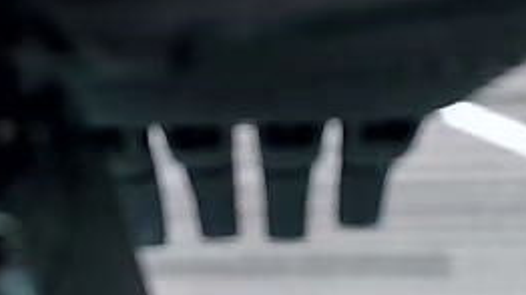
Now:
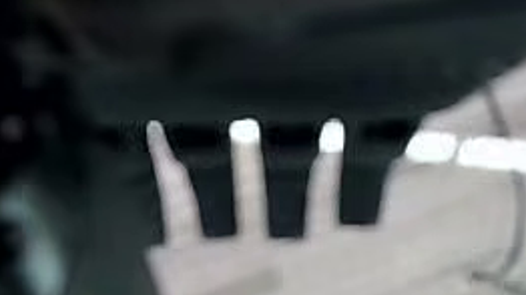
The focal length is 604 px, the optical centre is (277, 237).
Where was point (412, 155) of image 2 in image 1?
out of view
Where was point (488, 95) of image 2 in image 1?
out of view
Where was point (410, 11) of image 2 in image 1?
on the gripper
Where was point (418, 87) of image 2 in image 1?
on the gripper
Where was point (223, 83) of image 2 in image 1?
on the gripper
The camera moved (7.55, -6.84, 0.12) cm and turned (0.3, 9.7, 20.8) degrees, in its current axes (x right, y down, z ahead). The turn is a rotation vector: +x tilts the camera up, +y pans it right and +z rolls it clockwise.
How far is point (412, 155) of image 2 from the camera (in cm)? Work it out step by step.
Same point in image 1: out of view, so can't triangulate
Depth ≈ 74.8 cm
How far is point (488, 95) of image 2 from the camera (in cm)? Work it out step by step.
Same point in image 1: out of view, so can't triangulate
Depth ≈ 76.4 cm
